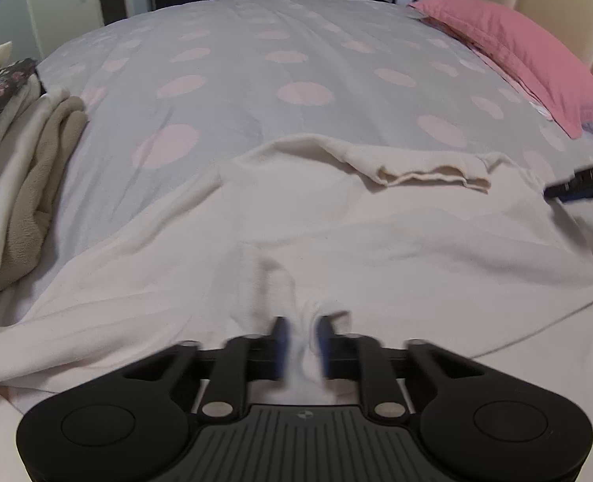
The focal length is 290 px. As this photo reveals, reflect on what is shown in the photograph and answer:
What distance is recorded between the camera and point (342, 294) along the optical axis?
185 mm

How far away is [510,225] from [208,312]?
28.9cm

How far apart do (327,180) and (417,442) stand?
0.744 feet

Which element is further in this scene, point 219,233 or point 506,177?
point 506,177

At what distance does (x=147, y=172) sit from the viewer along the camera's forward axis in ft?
0.819

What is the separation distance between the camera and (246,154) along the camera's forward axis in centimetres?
25.7

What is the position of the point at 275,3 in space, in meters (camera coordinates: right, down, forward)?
(-0.080, -0.815, 0.763)

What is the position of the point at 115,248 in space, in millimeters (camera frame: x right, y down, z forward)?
(-141, 4, 200)

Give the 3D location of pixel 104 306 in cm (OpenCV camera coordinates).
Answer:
(-12.3, 4.0, 15.5)

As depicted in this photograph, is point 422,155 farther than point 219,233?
Yes

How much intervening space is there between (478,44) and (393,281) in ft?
3.073

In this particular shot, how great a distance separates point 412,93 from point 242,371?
445 mm

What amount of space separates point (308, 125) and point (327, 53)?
0.262 metres

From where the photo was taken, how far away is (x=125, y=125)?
0.299 metres

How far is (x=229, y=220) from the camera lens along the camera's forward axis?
221 millimetres

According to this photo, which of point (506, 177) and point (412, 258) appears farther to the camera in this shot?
point (506, 177)

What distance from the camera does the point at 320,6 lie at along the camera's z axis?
2.482ft

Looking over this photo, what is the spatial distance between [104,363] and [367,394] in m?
0.151

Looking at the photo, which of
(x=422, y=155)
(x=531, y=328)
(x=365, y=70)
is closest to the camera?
(x=531, y=328)

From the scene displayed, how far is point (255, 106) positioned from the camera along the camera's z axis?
32.1 cm

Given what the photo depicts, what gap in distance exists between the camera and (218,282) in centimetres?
17.6

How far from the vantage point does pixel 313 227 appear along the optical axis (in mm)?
222

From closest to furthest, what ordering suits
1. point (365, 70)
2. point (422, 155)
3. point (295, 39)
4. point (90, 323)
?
point (90, 323) → point (422, 155) → point (365, 70) → point (295, 39)
